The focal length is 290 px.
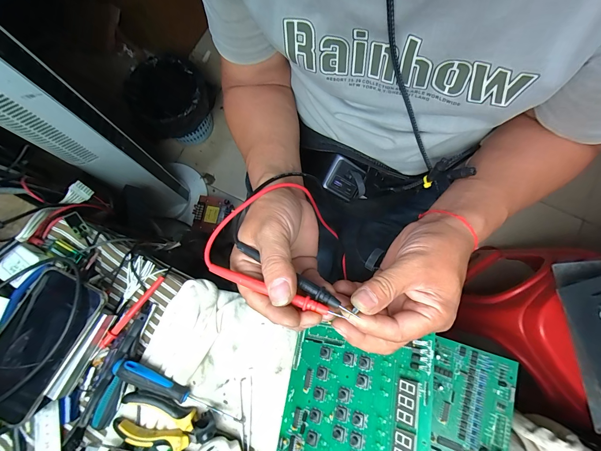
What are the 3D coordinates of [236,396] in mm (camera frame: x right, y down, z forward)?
(-79, 212, 364)

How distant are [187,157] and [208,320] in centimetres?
94.3

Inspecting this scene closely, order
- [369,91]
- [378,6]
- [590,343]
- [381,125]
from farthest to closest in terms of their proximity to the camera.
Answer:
[590,343]
[381,125]
[369,91]
[378,6]

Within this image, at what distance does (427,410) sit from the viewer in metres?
0.277

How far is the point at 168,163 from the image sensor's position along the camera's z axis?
1.111 metres

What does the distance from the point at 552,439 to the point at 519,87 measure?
411 millimetres

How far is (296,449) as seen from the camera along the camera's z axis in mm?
319

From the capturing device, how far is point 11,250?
37.0cm

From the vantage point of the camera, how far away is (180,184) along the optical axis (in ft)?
3.678

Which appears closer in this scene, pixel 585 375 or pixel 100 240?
pixel 100 240

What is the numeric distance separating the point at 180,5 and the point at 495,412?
52.22 inches

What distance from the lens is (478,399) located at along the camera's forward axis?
1.120 ft

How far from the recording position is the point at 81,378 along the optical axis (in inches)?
14.30

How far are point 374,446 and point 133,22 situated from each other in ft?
4.956

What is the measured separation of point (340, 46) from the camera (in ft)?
0.904

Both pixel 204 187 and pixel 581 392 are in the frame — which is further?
pixel 204 187

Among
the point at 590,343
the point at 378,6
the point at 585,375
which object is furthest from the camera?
the point at 585,375

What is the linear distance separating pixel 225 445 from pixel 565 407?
2.352 ft

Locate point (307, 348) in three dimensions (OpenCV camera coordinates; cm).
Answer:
(0.8, 15.1, 36.2)

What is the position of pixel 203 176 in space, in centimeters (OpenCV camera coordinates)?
(-37.9, -19.0, 114.6)

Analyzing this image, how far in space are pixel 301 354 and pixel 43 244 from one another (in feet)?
1.253

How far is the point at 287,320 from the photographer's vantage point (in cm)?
20.6

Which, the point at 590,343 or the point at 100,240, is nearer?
the point at 100,240
